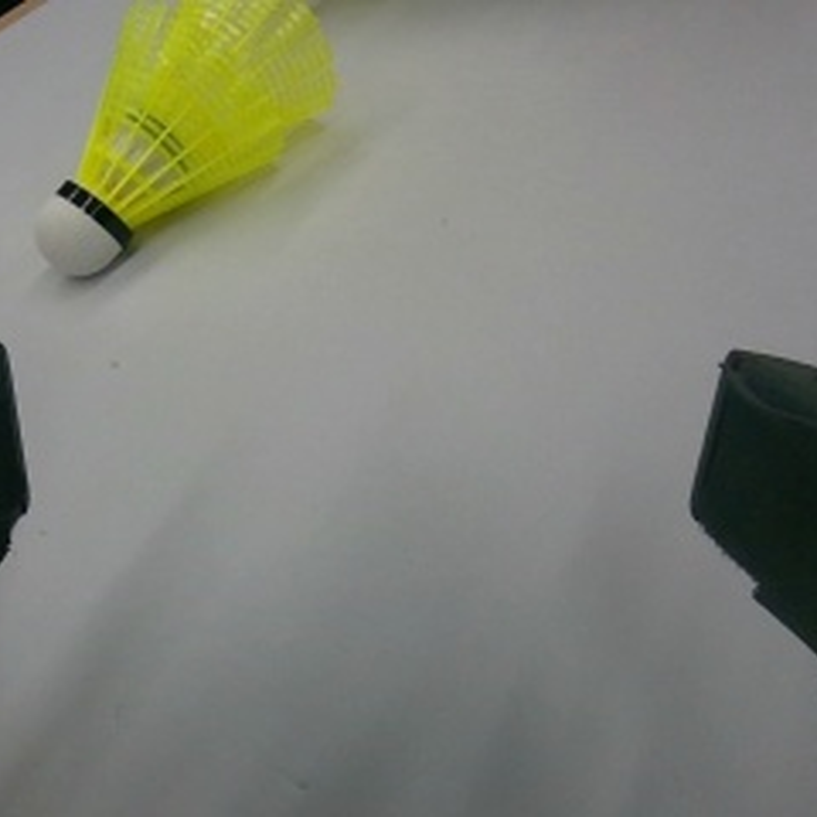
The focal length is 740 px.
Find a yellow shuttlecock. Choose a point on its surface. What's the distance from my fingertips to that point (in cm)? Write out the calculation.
Where the fingertips would meet: at (373, 450), depth ≈ 11.2 cm
Yellow shuttlecock: at (222, 76), depth ≈ 23.1 cm
Ahead = object depth - fingertip depth = 23.1 - 11.2 = 11.9 cm
Right of the fingertips ≈ -3.6 cm
Down from the fingertips ≈ -11.1 cm
Total distance = √(ahead² + right² + down²) = √(11.9² + (-3.6)² + (-11.1)²) = 16.7 cm
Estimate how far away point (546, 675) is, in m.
0.12
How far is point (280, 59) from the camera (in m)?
0.24
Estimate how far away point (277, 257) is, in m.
0.22
